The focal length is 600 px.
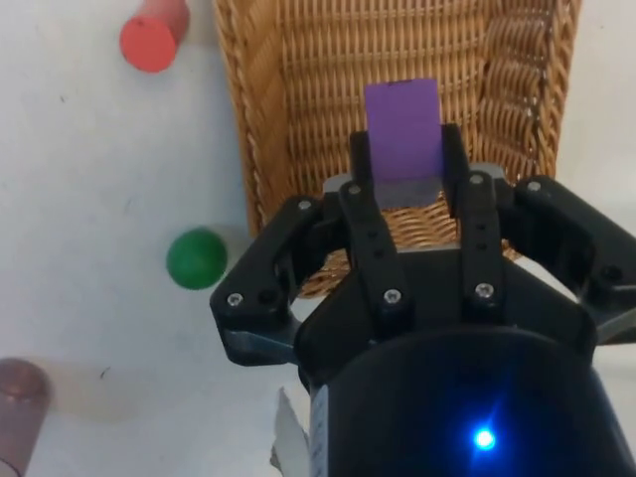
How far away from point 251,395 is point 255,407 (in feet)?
0.058

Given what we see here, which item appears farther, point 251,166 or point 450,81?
point 450,81

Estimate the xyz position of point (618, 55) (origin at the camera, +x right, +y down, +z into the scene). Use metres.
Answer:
(0.193, -0.126, 0.395)

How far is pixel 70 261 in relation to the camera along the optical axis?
1.514ft

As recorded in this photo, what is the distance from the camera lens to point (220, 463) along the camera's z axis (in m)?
0.610

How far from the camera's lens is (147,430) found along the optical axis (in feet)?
1.888

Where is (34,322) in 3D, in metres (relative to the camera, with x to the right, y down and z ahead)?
(-0.231, 0.059, 0.493)

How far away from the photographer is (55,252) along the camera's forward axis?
1.497 feet

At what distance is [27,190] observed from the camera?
0.425 metres

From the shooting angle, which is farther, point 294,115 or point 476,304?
point 294,115

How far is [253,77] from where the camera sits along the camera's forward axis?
33.2 centimetres

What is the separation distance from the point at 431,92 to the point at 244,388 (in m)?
0.401

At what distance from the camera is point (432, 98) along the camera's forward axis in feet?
0.685

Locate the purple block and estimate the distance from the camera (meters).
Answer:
(401, 129), 0.207 meters

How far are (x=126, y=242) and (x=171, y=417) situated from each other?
19.8 cm

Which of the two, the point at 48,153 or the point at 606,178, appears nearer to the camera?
the point at 48,153

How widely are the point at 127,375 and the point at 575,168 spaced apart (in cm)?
40.3

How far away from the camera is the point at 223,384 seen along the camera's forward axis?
0.547m
